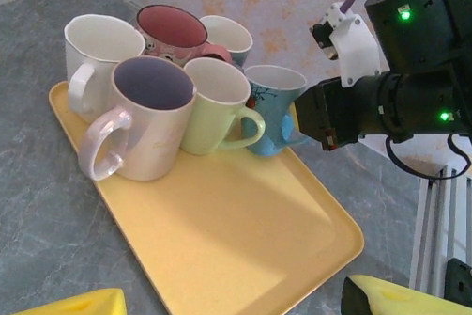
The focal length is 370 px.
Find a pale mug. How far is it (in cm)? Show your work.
Location: (152, 91)
Endpoints: (120, 174), (159, 58)
Apparent span = √((159 - 120)² + (174 - 58)²) = 122 px
Actual span ≈ 13.4 cm
Distance = focal length · actual span / apparent span = 370 · 13.4 / 122 = 40.6 cm
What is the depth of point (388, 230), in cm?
51.4
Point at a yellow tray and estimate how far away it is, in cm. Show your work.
Location: (236, 235)
Endpoints: (198, 157), (287, 311)
Apparent span = √((287 - 198)² + (311 - 157)²) = 178 px
Actual span ≈ 21.1 cm
Distance = focal length · actual span / apparent span = 370 · 21.1 / 178 = 43.9 cm
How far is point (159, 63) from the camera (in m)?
0.393
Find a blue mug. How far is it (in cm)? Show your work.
Location: (277, 86)
Endpoints: (274, 66), (279, 152)
Apparent span = √((279 - 274)² + (152 - 66)²) = 86 px
Actual span ≈ 11.4 cm
Distance = focal length · actual span / apparent span = 370 · 11.4 / 86 = 49.0 cm
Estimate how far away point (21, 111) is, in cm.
44.2
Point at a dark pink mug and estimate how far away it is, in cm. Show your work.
Location: (175, 35)
Endpoints: (137, 23), (229, 52)
Apparent span = √((229 - 137)² + (52 - 23)²) = 96 px
Actual span ≈ 11.5 cm
Distance = focal length · actual span / apparent span = 370 · 11.5 / 96 = 44.3 cm
